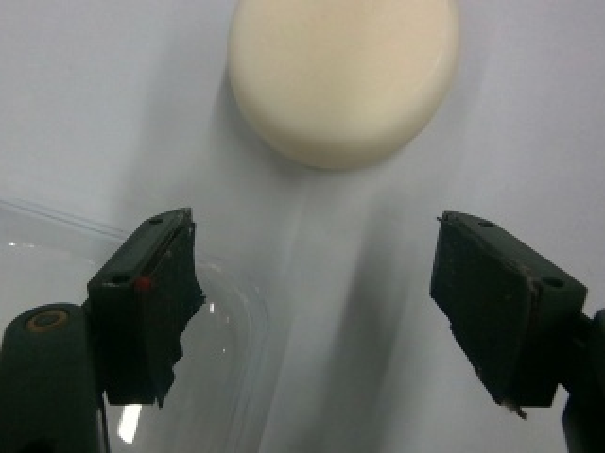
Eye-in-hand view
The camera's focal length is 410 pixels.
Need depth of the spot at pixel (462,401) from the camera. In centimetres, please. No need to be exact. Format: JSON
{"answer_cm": 14}
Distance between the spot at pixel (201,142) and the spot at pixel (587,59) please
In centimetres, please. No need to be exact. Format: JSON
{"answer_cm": 13}
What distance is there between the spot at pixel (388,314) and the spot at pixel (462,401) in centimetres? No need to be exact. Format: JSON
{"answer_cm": 4}
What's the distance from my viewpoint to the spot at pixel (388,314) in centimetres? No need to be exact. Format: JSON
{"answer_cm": 14}
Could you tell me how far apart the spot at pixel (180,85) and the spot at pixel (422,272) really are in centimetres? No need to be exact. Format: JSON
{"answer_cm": 11}
